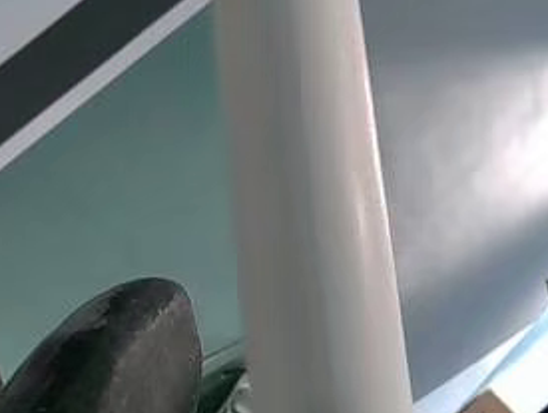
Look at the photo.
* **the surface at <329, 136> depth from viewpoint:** 10.2 centimeters.
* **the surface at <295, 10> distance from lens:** 10.9 centimeters.
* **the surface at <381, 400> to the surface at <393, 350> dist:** 0.6 centimeters.
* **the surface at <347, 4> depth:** 11.2 centimeters.
